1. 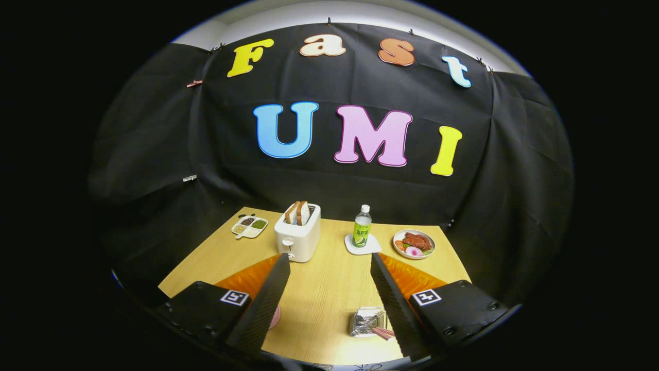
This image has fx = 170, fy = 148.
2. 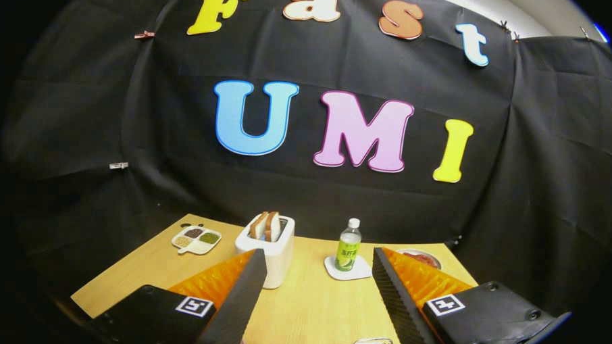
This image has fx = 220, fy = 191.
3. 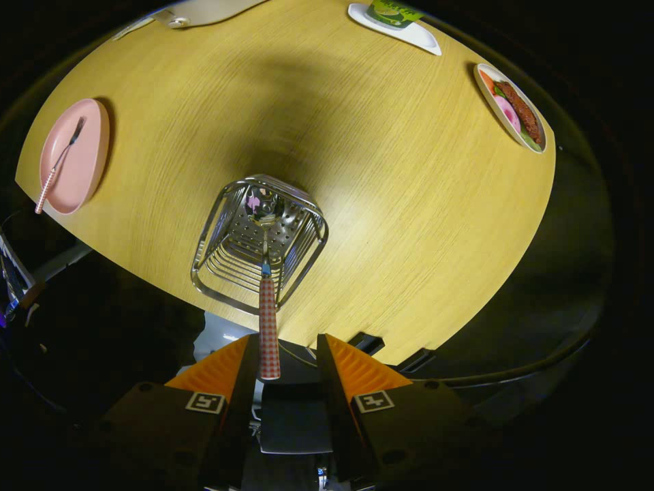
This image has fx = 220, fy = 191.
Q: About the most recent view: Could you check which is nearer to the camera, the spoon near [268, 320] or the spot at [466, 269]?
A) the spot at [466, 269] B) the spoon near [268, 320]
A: B
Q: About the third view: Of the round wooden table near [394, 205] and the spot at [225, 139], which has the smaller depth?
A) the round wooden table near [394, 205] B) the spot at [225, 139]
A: B
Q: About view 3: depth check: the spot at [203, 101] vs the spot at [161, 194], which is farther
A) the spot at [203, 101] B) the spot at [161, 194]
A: B
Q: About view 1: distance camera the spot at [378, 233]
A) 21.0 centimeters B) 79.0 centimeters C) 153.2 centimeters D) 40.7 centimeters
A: B
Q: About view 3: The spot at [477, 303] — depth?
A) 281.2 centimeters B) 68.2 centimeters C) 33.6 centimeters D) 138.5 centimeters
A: C
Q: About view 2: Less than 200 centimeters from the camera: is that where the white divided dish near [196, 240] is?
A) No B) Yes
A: B
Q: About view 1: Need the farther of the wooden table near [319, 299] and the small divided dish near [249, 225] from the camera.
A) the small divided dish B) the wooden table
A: A
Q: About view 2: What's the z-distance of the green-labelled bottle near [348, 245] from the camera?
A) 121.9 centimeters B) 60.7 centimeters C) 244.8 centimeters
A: B
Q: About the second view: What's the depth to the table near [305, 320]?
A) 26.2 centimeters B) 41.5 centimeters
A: B
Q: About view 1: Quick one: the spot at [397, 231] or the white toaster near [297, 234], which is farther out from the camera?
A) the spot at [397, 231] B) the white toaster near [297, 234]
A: A
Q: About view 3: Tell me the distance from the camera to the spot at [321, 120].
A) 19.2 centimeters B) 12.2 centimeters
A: A
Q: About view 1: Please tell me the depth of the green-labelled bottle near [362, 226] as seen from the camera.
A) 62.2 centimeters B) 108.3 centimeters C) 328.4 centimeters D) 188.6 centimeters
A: A
